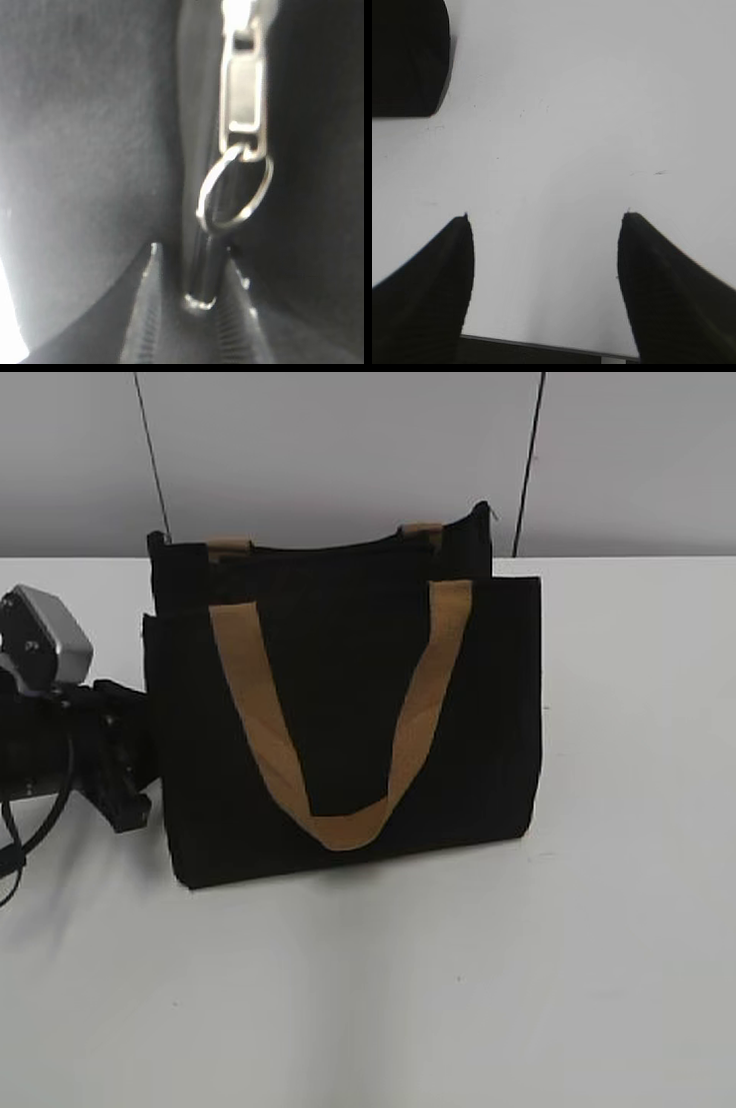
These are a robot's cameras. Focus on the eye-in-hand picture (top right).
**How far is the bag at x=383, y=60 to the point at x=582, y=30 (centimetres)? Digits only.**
25.4

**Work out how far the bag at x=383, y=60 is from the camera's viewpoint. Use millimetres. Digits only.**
364

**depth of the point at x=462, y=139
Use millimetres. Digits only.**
398

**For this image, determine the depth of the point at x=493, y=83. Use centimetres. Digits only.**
43.8

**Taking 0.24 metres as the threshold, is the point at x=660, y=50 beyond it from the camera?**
Yep

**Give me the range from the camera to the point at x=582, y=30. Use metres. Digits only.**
0.489

